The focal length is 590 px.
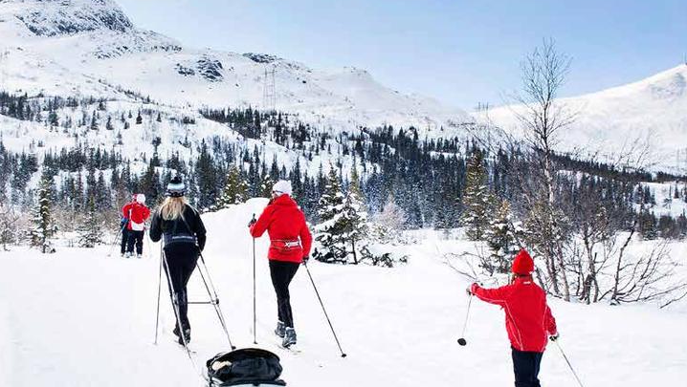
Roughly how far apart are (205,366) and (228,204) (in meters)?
45.7

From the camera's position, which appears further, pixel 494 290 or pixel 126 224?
pixel 126 224

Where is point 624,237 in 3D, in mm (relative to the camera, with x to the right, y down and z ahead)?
(6550, 1028, 13671)

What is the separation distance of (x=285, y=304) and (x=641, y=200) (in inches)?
372

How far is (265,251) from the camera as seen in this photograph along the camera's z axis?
2009 cm

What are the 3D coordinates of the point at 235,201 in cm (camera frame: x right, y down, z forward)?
(-928, 67, 5100)

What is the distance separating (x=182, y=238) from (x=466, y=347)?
452cm

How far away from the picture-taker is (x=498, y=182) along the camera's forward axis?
50.3 feet

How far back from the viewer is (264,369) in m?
5.26

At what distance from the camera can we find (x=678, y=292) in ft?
51.8

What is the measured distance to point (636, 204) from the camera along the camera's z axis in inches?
533

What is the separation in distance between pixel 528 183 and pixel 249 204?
15.9 m

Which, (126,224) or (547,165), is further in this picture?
(126,224)

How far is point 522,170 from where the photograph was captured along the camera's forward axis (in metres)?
13.9

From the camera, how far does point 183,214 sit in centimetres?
751

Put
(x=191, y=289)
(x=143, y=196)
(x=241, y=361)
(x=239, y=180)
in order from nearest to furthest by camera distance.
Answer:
(x=241, y=361) < (x=191, y=289) < (x=143, y=196) < (x=239, y=180)

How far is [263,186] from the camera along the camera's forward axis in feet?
164

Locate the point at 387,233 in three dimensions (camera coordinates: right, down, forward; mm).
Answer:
(4396, 3982, 58283)

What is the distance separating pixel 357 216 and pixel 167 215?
21.6 metres

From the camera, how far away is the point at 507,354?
8.60 meters

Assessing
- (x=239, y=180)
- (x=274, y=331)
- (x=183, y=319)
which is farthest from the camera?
(x=239, y=180)

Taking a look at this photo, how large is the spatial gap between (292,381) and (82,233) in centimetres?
7825

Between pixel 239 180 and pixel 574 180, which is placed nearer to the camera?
pixel 574 180
